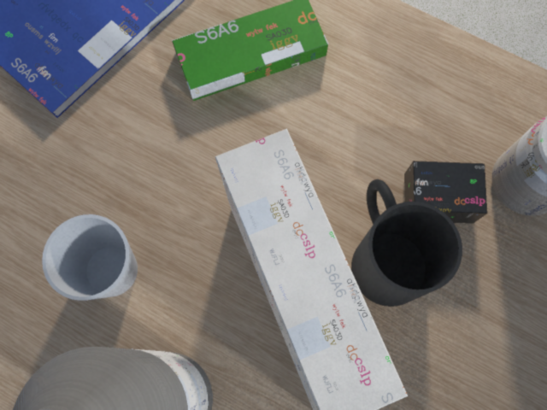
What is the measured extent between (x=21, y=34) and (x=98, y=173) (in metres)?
0.181

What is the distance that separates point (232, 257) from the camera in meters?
0.578

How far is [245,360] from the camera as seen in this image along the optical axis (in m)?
0.552

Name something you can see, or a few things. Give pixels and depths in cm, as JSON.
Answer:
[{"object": "box", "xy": [307, 278], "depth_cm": 41.3}]

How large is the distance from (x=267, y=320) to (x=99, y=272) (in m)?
0.173

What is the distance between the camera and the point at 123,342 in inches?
21.94

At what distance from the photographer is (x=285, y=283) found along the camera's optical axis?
0.412 meters

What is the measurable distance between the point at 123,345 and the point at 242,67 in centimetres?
30.7

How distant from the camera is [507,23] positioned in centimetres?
147.0

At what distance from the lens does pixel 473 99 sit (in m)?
0.621

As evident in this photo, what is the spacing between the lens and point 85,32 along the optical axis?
0.629 metres

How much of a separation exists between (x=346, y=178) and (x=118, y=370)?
0.348 m

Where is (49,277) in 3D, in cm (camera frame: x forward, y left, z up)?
(49.5, 19.2, -6.2)

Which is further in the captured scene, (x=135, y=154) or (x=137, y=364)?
(x=135, y=154)

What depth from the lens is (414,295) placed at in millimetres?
464

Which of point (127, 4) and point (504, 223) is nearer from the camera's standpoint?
point (504, 223)

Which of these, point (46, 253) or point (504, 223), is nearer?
point (46, 253)

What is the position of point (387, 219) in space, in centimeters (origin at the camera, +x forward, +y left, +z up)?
(51.3, -10.2, -1.3)
